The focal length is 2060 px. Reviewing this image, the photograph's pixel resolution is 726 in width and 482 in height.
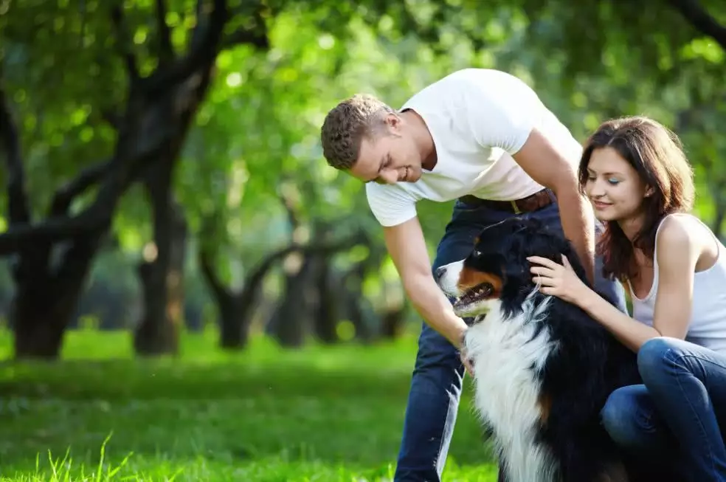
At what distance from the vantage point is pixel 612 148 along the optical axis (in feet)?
26.0

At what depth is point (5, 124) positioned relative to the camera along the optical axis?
24.3 m

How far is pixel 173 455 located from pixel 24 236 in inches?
390

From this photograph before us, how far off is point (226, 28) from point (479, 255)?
16346mm

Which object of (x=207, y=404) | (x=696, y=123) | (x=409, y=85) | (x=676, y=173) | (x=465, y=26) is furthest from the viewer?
(x=409, y=85)

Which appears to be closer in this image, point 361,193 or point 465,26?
point 465,26

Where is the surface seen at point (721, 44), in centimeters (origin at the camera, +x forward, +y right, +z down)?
(1578, 275, -150)

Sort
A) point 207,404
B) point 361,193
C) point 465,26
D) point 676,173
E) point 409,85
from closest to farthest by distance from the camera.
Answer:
1. point 676,173
2. point 207,404
3. point 465,26
4. point 409,85
5. point 361,193

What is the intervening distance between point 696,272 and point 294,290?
4039 cm

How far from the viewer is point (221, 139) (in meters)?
34.5

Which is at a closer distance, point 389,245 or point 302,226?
point 389,245

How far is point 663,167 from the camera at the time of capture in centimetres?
783

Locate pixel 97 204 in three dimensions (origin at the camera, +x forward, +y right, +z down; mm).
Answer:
(23000, -2963, -404)

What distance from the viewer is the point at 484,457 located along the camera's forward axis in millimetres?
13828

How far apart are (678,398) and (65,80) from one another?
50.1ft

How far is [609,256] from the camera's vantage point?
8.27 meters

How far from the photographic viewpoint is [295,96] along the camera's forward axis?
3381 centimetres

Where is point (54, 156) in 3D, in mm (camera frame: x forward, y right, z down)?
(29453, -4406, -1214)

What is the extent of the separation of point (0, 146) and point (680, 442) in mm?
18352

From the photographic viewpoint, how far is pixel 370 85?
1382 inches

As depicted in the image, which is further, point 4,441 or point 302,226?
point 302,226

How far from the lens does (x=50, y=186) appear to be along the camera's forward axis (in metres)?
34.9

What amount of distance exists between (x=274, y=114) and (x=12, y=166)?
9659mm
